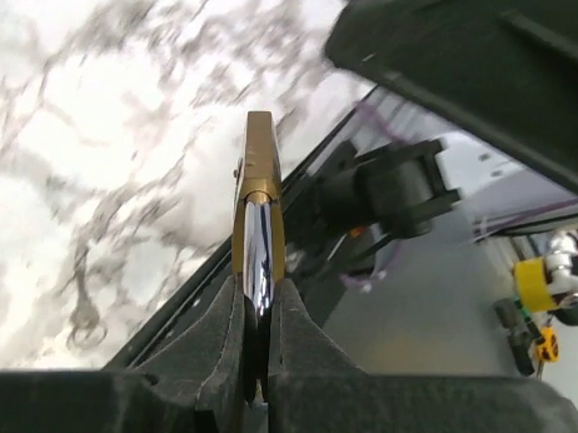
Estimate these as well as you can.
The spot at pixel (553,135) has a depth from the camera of 11 cm.
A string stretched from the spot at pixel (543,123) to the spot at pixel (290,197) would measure 40 cm.
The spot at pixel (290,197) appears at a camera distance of 51 cm.
